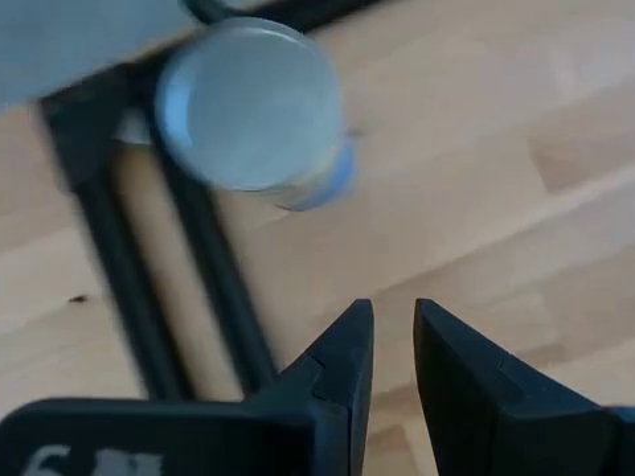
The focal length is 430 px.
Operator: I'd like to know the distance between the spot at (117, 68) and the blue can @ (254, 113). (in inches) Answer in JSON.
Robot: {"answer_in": 5.4}
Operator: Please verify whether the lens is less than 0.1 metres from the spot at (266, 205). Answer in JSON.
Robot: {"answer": false}
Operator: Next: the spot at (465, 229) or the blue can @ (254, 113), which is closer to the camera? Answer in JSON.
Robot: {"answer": "blue can @ (254, 113)"}
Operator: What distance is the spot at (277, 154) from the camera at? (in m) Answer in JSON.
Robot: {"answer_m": 0.171}
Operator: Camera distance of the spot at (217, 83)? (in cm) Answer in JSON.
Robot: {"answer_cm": 17.5}
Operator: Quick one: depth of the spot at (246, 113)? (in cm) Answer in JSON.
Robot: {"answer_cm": 17.3}
